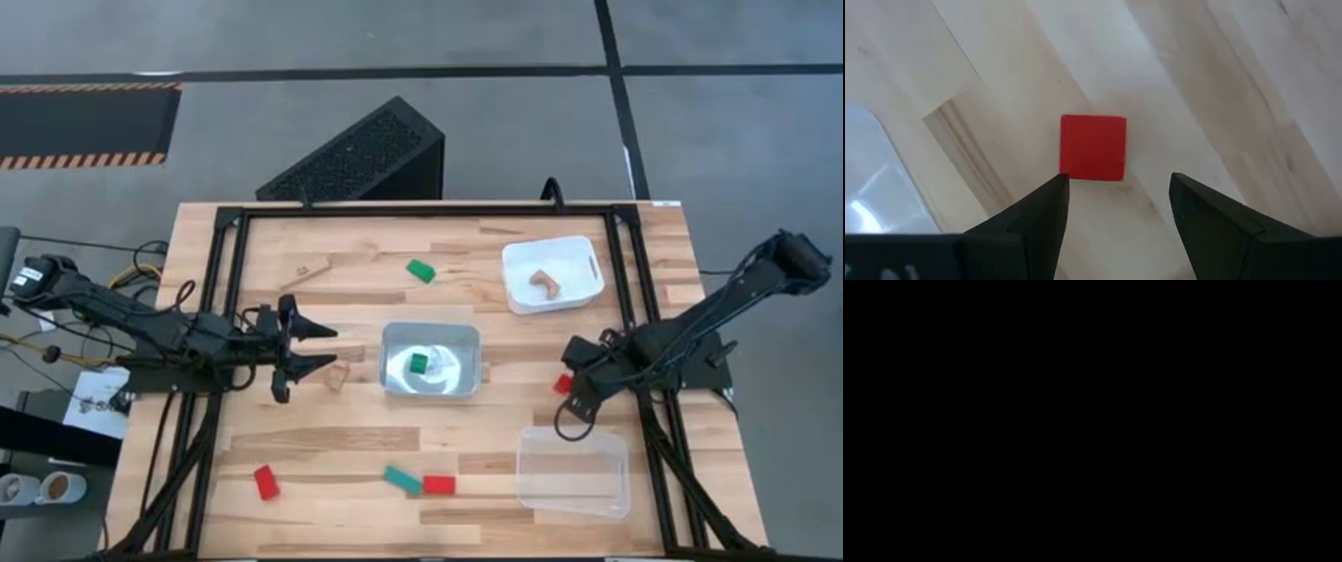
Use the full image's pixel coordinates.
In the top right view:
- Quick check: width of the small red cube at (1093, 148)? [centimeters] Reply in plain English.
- The small red cube at (1093, 148) is approximately 2.9 cm in width.
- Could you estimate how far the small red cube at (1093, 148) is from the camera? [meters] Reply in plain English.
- In this image, the depth of the small red cube at (1093, 148) is roughly 0.111 m.
